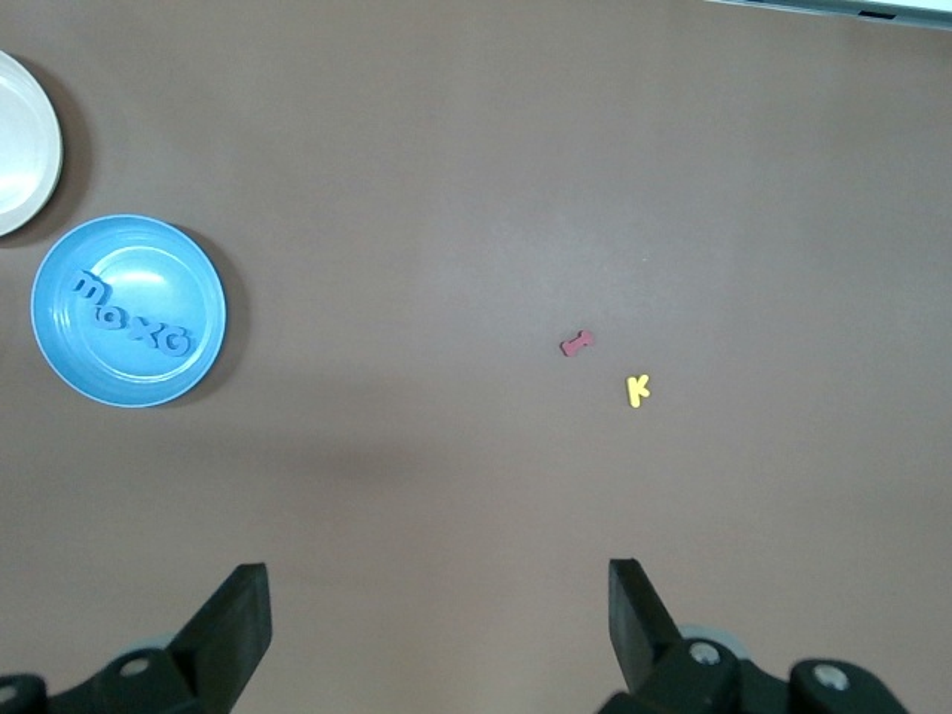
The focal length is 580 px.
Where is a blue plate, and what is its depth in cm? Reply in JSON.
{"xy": [127, 290], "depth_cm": 60.8}
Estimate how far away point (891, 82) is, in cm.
61.1
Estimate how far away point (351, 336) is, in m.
0.62
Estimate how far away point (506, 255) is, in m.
0.62
